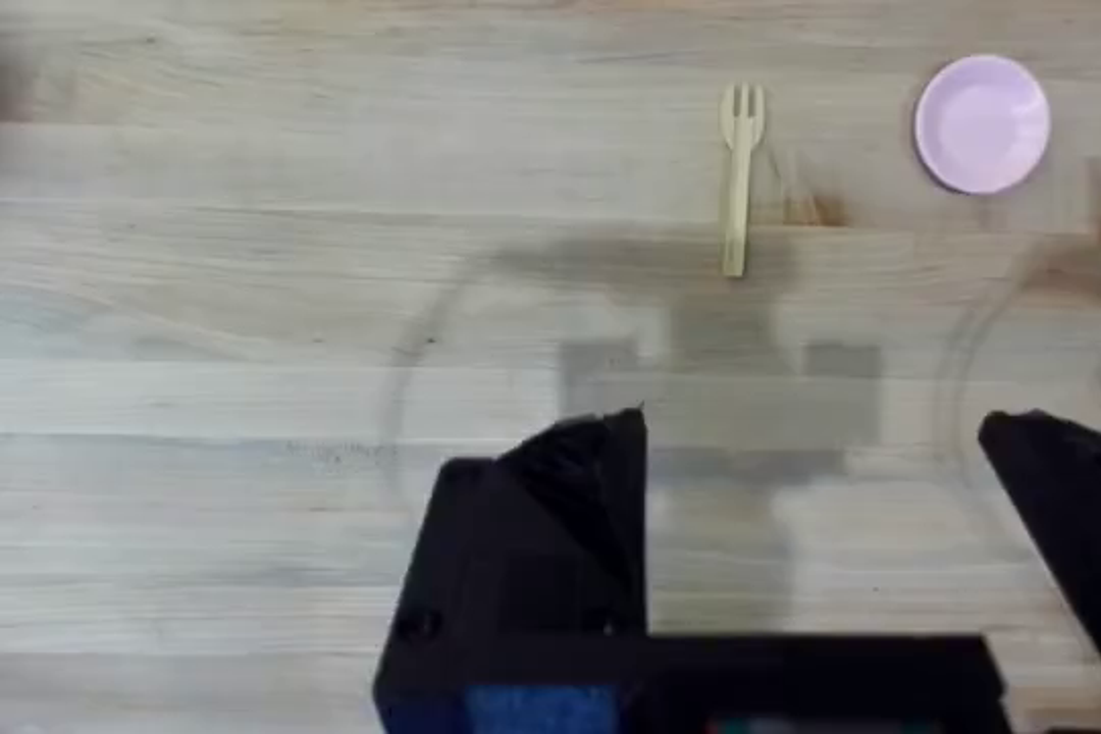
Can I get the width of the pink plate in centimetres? To grasp the pink plate, the gripper must open about 8 centimetres.
